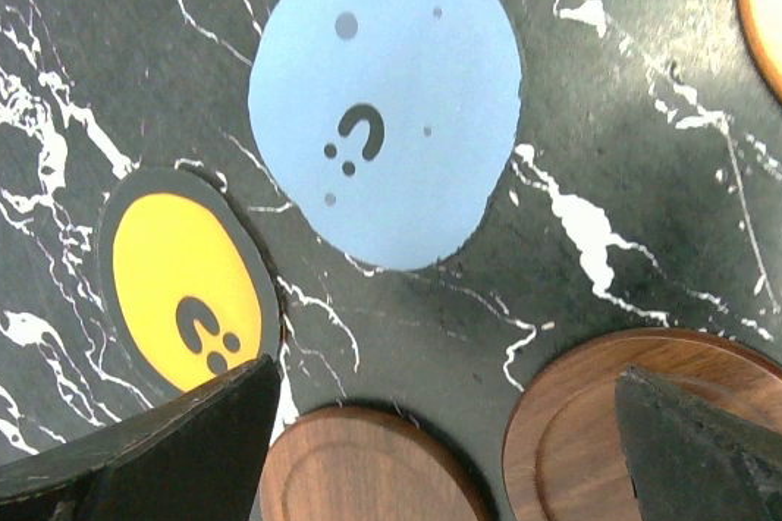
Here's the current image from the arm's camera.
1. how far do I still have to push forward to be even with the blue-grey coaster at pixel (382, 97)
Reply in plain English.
0.063m along the approach axis.
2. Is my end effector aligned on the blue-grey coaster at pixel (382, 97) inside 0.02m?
No.
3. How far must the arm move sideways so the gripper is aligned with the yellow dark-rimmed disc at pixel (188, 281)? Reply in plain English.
Roughly 0.091m left.
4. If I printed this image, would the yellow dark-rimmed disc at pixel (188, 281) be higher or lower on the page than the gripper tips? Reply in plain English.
In the image, the yellow dark-rimmed disc at pixel (188, 281) appears higher than the gripper tips.
